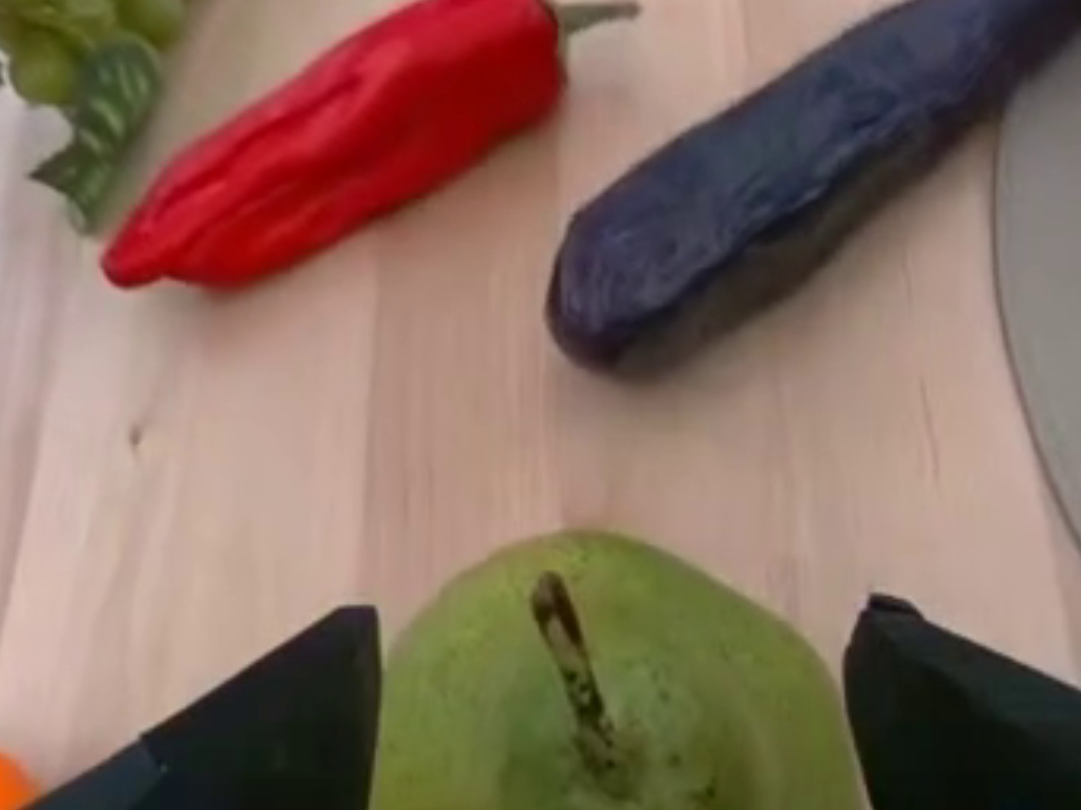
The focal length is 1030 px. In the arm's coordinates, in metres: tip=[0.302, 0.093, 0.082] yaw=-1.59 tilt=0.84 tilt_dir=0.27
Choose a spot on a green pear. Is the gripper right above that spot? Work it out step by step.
Green pear: pixel (603, 748)
Going straight down, the gripper lands at: (635, 661)
Offset right in the picture: about -0.002 m
Offset up in the picture: about -0.010 m
Picture right, in the arm's axes = (cos(yaw), sin(yaw)) = (cos(-1.59), sin(-1.59)) = (-0.019, -1.000)
Picture up, in the arm's axes = (-sin(yaw), cos(yaw)) = (1.000, -0.019)
Move = offset right * picture right + offset up * picture up = -0.002 * (-0.019, -1.000) + (-0.010) * (1.000, -0.019) = (-0.010, 0.002) m
Goal = tip + move = (0.302, 0.093) + (-0.010, 0.002) = (0.292, 0.095) m
Length of the move = sqrt((-0.010)^2 + 0.002^2) = 0.010 m
Lined up (within 0.02 m)? 0.010 < 0.02, so yes
